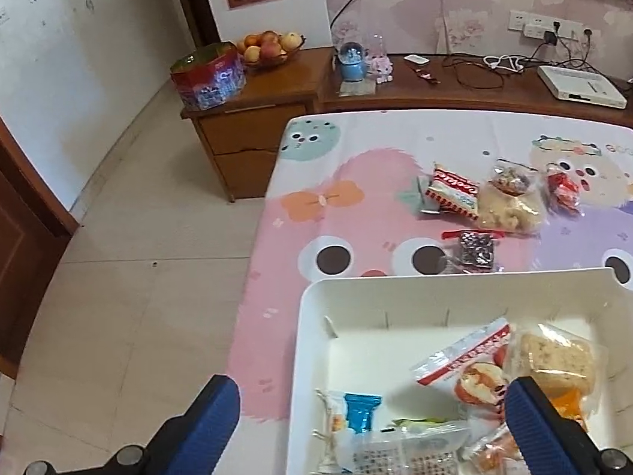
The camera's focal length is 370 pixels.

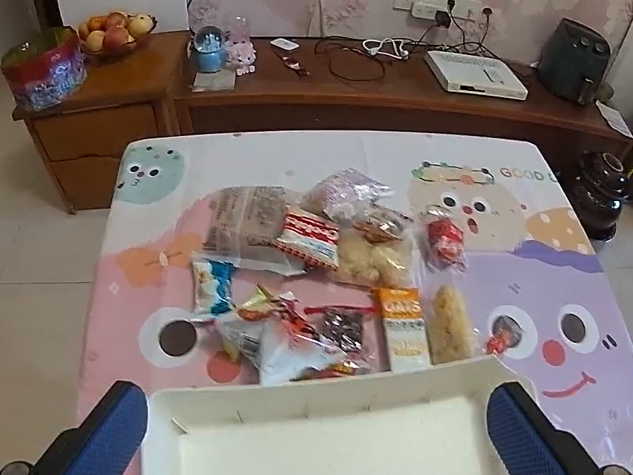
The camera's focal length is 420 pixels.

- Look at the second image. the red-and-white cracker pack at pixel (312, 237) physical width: 6.2 centimetres
